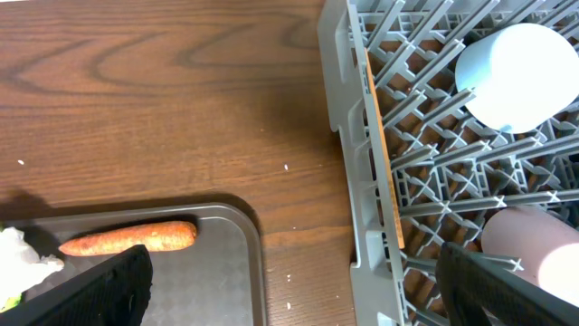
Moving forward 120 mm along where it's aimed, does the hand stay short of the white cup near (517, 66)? Yes
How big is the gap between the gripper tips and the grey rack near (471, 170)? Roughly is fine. 333 mm
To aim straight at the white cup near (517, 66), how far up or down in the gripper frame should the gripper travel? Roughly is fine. Up by 38 mm
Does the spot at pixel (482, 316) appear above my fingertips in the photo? No
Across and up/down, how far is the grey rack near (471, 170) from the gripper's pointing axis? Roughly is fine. Right by 217 mm, down by 82 mm
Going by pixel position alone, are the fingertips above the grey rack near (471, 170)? No
